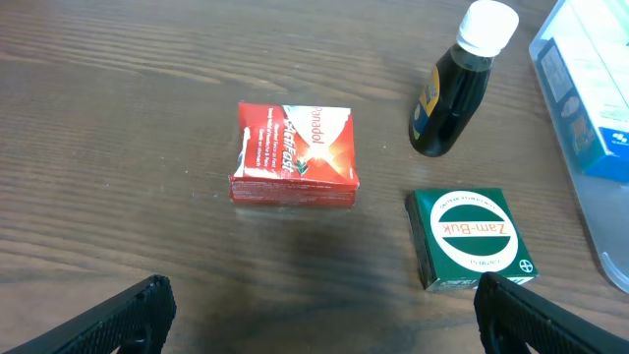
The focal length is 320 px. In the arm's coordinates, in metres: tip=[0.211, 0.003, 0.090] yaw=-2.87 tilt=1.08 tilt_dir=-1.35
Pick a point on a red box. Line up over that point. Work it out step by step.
Red box: at (293, 155)
Spot straight below the gripper: (296, 345)
Error right in the picture ≈ -0.008 m
Error up in the picture ≈ 0.109 m
Picture right, in the arm's axes = (cos(yaw), sin(yaw)) = (cos(-2.87), sin(-2.87)) = (-0.963, -0.268)
Picture up, in the arm's axes = (-sin(yaw), cos(yaw)) = (0.268, -0.963)
Move = error right × picture right + error up × picture up = -0.008 × (-0.963, -0.268) + 0.109 × (0.268, -0.963) = (0.037, -0.103) m
Goal = tip + move = (0.211, 0.003) + (0.037, -0.103) = (0.248, -0.100) m
Distance to move = √(0.037² + (-0.103)²) = 0.109 m
Lined up to begin with (within 0.02 m)? 0.109 ≥ 0.02, so no
